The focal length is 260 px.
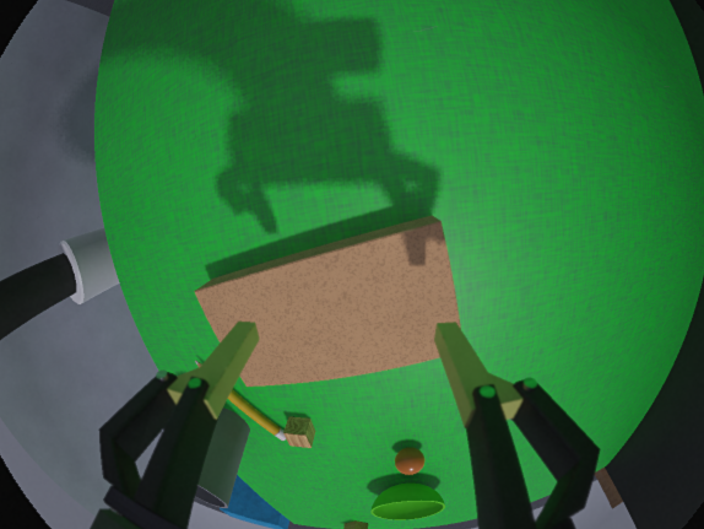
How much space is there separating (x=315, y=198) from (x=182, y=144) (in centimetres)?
12.1

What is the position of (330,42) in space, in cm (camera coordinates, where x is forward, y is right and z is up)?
(12.6, -1.7, 14.5)

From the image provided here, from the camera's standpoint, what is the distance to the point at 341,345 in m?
0.16

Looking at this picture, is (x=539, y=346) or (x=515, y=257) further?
(x=539, y=346)

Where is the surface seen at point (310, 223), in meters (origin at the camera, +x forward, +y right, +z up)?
(0.166, -0.027, 0.026)

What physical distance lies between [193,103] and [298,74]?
88mm

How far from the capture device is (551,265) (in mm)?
155

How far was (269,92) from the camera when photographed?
140 mm

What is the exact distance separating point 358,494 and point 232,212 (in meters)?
0.41

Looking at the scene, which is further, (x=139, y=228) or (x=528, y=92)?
(x=139, y=228)

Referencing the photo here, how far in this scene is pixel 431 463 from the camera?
242 millimetres

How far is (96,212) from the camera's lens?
1.240 ft

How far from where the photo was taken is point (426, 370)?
193 millimetres

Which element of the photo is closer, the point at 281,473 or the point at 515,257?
the point at 515,257

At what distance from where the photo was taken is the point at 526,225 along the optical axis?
149 mm

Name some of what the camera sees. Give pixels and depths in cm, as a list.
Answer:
- box (340, 306): 15.2 cm
- cup (223, 459): 18.3 cm
- ball (409, 460): 20.6 cm
- block (299, 432): 20.9 cm
- marker (254, 413): 22.4 cm
- bowl (407, 508): 26.2 cm

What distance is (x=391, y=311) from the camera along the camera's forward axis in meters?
0.15

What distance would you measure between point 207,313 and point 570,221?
27.8 centimetres
